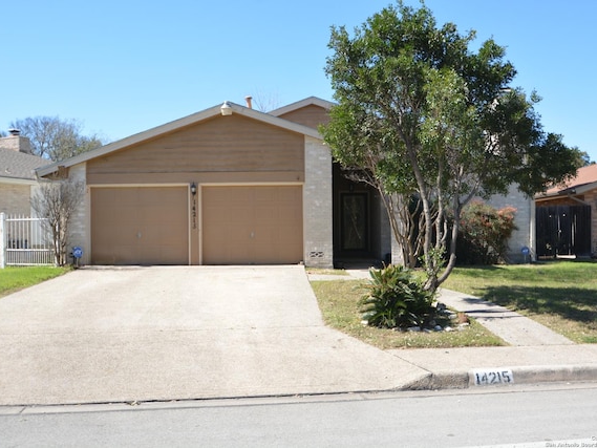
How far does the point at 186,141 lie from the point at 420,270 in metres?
7.23

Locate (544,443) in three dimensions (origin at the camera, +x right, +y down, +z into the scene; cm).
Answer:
(204, 182, 484)

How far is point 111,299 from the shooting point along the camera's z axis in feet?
36.9

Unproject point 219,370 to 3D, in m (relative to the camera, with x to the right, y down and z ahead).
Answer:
(-0.96, 1.79, 7.13)

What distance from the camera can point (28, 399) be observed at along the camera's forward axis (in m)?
6.23

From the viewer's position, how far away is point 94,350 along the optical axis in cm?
789

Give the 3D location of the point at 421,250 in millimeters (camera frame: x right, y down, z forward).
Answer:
(3458, 739, 16450)

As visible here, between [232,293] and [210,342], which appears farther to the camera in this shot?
[232,293]

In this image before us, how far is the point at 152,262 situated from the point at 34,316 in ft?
21.4

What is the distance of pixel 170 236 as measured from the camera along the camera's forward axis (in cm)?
1630

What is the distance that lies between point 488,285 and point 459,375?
6.73 metres

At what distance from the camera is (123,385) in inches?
261

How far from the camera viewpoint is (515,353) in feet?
25.5

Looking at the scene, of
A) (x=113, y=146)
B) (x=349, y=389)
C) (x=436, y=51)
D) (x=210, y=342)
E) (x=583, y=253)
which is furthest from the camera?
(x=583, y=253)

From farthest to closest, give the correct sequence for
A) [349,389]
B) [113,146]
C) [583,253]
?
[583,253] → [113,146] → [349,389]

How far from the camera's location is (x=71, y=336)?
860 centimetres

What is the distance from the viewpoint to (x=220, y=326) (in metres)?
9.24

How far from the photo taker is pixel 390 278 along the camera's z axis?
940cm

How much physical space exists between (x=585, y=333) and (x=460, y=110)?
3864 mm

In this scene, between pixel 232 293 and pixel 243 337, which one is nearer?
pixel 243 337

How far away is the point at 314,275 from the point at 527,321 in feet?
19.9

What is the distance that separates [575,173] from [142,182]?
35.6 ft
